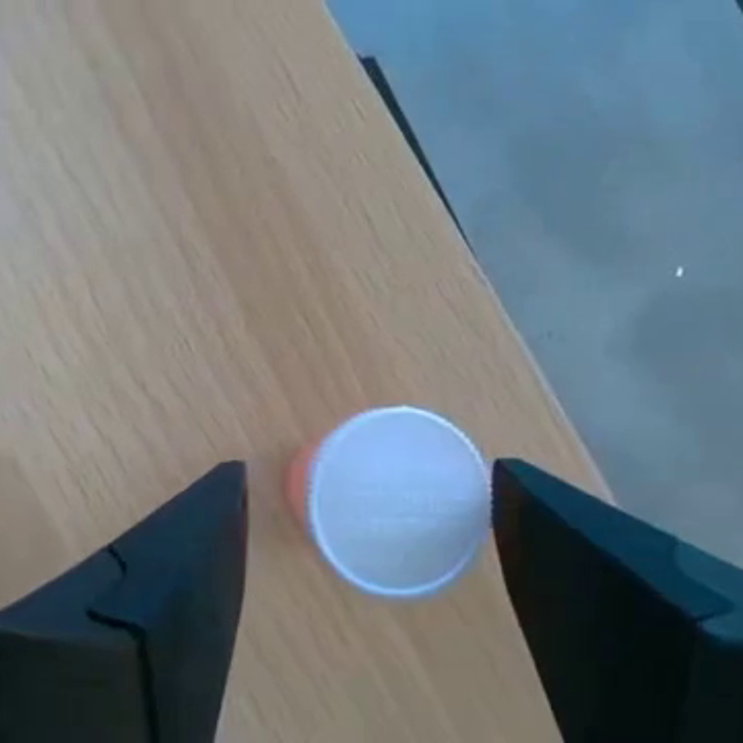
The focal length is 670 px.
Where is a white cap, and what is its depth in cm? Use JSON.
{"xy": [405, 502], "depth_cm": 9.4}
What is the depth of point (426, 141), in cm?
121.7
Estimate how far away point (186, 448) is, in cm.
15.1
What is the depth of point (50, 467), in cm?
14.6
